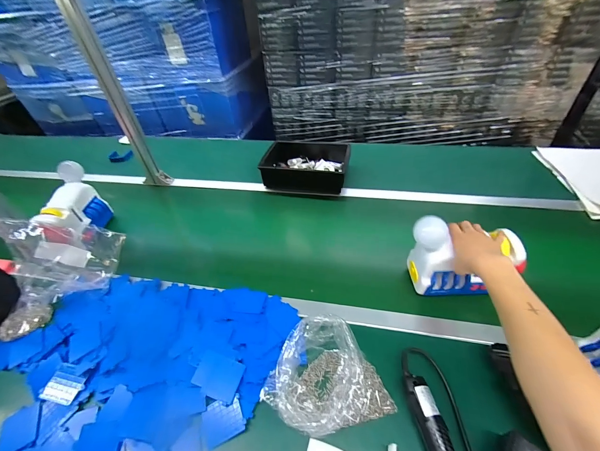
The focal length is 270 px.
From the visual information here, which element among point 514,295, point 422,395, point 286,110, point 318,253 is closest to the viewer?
point 514,295

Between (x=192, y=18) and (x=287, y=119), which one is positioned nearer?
(x=192, y=18)

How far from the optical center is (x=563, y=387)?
269mm

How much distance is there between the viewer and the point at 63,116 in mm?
1363

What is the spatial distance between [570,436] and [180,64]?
4.696 feet

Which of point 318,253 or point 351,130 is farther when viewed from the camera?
point 318,253

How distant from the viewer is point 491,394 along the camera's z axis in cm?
45.4

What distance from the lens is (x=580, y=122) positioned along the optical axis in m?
1.068

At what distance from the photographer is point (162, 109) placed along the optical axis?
4.114 feet

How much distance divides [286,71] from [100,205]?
0.836 m

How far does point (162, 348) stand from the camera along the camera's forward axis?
0.523m

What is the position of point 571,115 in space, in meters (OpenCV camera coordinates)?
(1.048, -0.424, 1.048)

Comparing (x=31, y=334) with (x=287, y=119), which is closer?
(x=31, y=334)

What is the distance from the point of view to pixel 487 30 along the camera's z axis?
87.7 centimetres

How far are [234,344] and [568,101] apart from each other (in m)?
1.362

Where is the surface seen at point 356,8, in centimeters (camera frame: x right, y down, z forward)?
(19.2, -73.2, 91.5)

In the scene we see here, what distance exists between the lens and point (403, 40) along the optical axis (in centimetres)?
95.2

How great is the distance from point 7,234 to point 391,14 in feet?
3.957

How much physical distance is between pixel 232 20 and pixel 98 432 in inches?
58.48

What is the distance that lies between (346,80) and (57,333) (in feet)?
3.899

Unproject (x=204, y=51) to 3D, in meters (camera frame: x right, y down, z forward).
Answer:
(-0.376, -0.685, 1.069)

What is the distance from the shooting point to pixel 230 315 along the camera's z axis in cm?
58.5

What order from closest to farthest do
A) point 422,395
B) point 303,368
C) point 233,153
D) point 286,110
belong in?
point 422,395 < point 303,368 < point 286,110 < point 233,153
